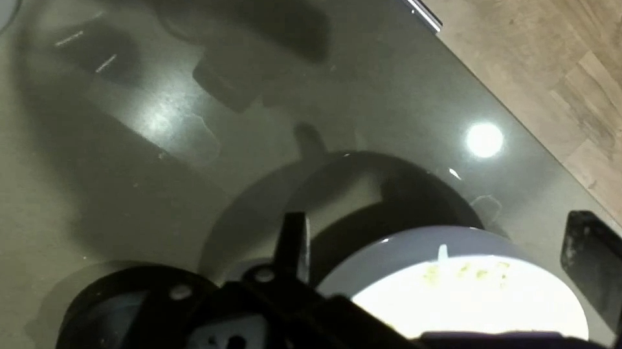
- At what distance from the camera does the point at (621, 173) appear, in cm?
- About 134.4 centimeters.
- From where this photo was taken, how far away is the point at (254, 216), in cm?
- About 26.2 centimeters.
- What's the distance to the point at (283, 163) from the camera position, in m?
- About 0.252 meters.
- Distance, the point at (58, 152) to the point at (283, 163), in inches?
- About 4.2 inches.
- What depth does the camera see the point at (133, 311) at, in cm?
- About 24.9 centimeters.
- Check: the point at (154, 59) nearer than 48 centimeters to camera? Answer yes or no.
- Yes.
